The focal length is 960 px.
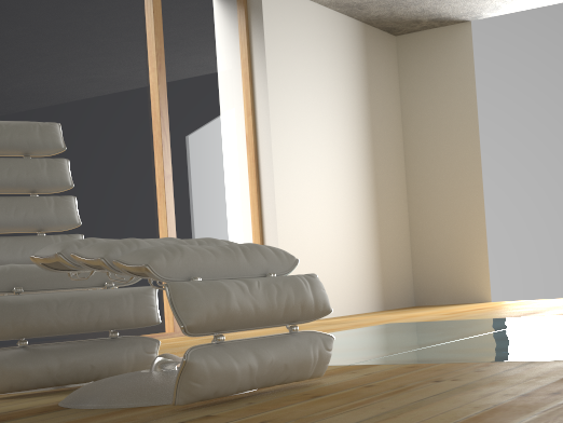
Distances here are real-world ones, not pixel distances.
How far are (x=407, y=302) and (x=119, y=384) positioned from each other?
6.07m

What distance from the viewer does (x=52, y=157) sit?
5346mm

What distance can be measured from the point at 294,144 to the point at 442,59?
2045mm

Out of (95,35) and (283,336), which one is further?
(95,35)

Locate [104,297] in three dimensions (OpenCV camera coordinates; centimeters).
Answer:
(-54, 27, 301)

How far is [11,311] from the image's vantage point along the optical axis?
286 cm

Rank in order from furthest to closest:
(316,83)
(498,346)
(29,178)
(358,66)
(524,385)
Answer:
1. (358,66)
2. (316,83)
3. (29,178)
4. (498,346)
5. (524,385)

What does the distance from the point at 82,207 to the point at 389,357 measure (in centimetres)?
273

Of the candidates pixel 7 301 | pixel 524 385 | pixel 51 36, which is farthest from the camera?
pixel 51 36

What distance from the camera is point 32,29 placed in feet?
17.5

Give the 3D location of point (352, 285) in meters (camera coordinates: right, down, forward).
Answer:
(0.56, 0.59, 7.59)

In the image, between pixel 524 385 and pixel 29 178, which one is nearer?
pixel 524 385

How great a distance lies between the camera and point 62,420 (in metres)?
2.25

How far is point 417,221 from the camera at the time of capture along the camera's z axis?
8.50m

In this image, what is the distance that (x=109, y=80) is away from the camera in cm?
578

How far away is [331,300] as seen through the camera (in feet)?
24.0

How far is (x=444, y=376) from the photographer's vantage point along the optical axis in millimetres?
2526

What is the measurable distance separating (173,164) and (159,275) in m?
3.89

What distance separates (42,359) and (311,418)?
1.24 m

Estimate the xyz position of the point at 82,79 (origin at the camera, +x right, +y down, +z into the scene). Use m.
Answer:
(-1.11, -0.74, 5.60)

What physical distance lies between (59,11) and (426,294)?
4260mm

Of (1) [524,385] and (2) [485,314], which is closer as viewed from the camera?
(1) [524,385]

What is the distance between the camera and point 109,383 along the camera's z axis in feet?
8.35
